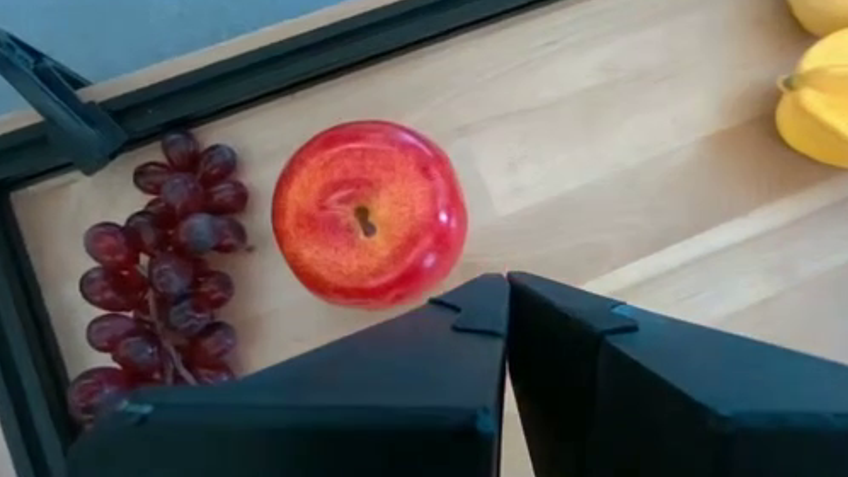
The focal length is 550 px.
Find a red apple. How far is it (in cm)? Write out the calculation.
Pixel: (368, 201)
Endpoints: (273, 214), (465, 214)
Span in pixels = 465 - 273 = 192 px
Physical span ≈ 7.7 cm
Depth = focal length × physical span / span in pixels = 550 × 7.7 / 192 = 22.1 cm
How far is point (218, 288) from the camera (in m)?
0.24
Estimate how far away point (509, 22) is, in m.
0.30
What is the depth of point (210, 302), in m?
0.23
